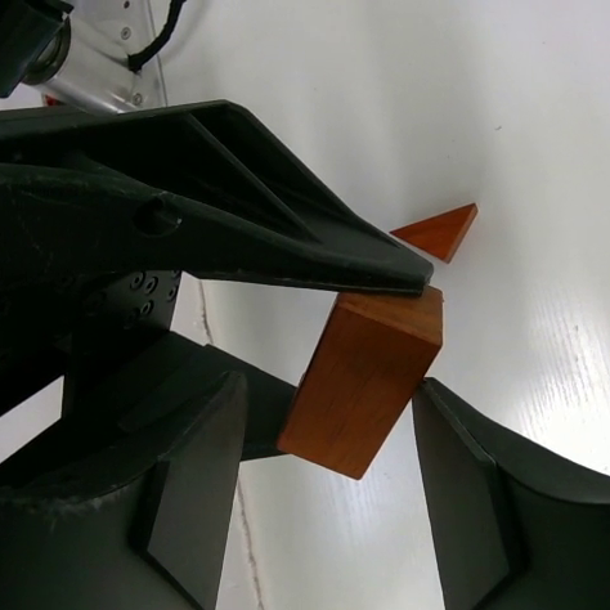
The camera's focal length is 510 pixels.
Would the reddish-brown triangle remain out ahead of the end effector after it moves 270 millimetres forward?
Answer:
no
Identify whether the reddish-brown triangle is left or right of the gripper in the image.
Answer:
For the reddish-brown triangle, it's right.
